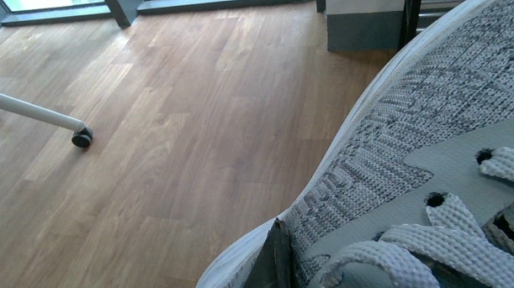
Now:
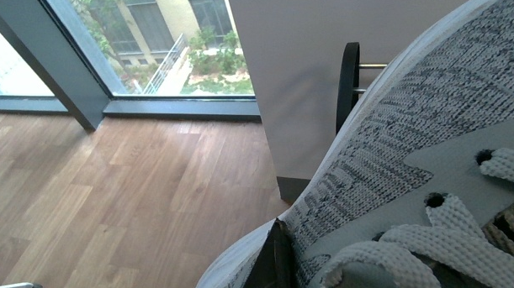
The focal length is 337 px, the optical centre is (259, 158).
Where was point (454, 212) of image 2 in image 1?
on the gripper
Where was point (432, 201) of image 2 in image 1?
on the gripper
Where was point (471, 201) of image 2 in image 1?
on the gripper
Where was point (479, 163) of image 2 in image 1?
on the gripper
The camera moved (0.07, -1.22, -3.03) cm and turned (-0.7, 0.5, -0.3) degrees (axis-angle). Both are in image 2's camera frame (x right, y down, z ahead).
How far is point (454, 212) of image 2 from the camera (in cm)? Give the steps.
Same point in image 1: it moves with the camera, so can't triangulate
Estimated depth ~ 6.7 cm
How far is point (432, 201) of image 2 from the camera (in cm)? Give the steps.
Same point in image 1: it moves with the camera, so can't triangulate
Estimated depth ~ 7.2 cm
